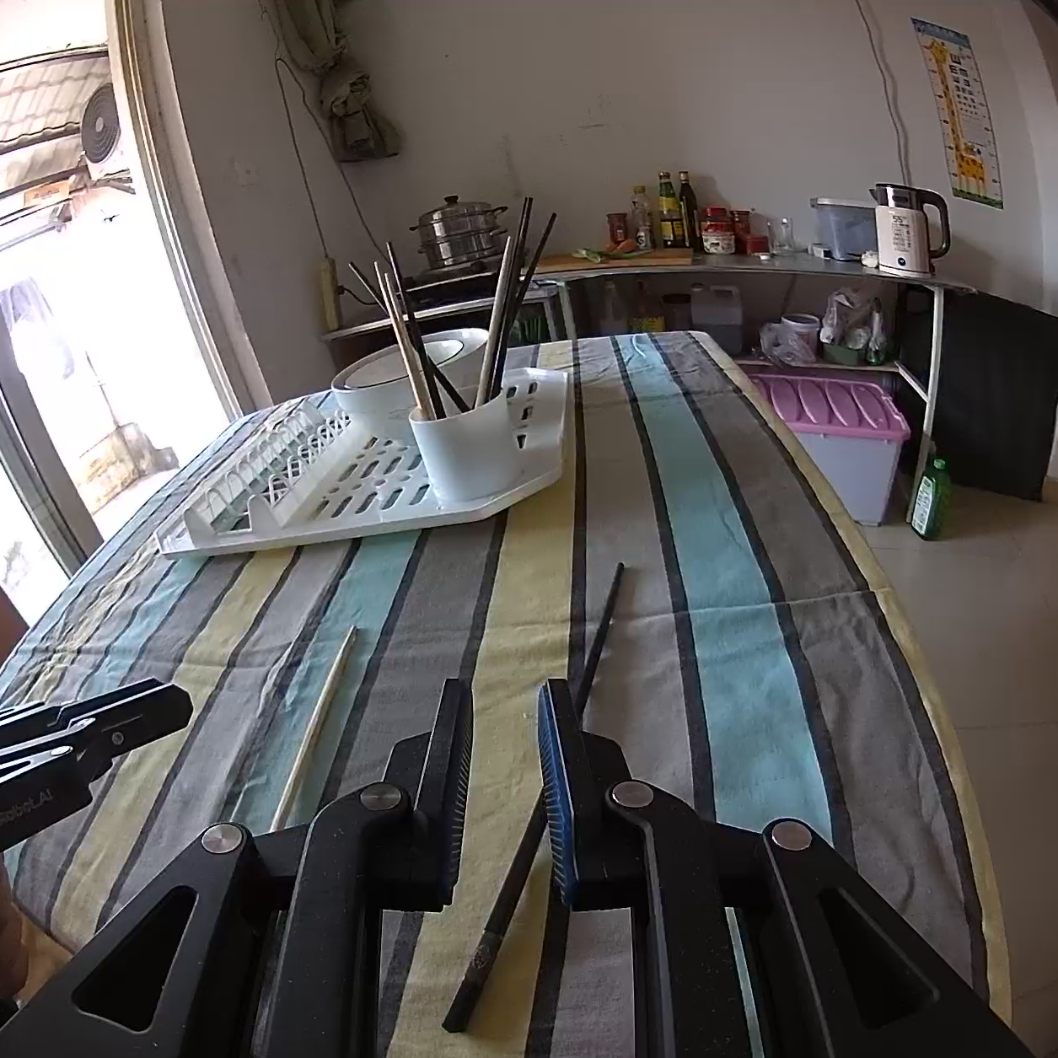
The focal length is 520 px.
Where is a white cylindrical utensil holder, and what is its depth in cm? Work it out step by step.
Position in the image: (473, 458)
Endpoints: (423, 460), (513, 435)
Size in pixels = √((513 - 423)² + (460 - 435)²) = 93 px
Physical size ≈ 6.3 cm
Distance from the camera = focal length × physical size / size in pixels = 520 × 6.3 / 93 = 35.2 cm
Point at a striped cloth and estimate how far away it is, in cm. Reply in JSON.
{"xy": [764, 686], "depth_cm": 19.9}
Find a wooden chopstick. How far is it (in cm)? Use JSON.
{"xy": [337, 663], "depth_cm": 26.4}
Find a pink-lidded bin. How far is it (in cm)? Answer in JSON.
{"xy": [852, 432], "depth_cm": 106.6}
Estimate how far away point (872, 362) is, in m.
1.192
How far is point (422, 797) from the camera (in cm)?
8.2
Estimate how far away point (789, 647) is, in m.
0.210
